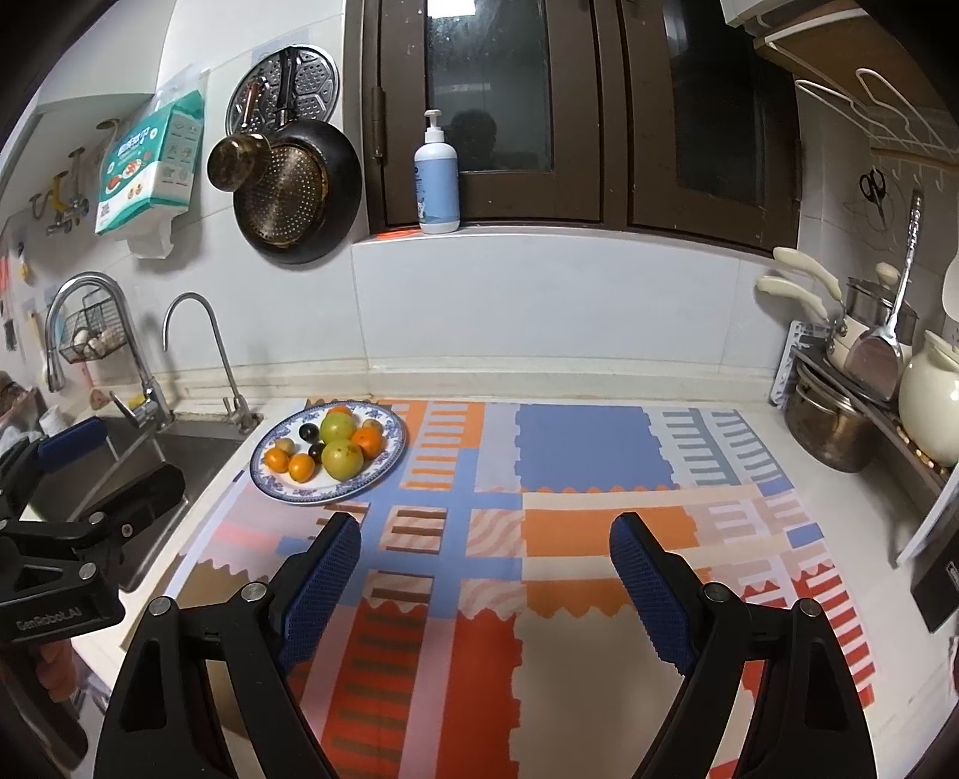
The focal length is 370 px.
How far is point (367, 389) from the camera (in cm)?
58.6
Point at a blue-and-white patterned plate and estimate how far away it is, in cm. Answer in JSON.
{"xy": [321, 491], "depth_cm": 38.7}
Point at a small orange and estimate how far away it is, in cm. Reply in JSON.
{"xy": [367, 439], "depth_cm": 43.4}
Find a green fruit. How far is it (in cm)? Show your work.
Position in the image: (341, 458)
Edges: (332, 441), (353, 476)
Size in the image = √((353 - 332)² + (476 - 441)²) = 41 px
Real size ≈ 4.6 cm
Depth = focal length × real size / size in the image = 370 × 4.6 / 41 = 41.5 cm
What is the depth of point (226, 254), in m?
0.475
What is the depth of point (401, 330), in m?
0.544
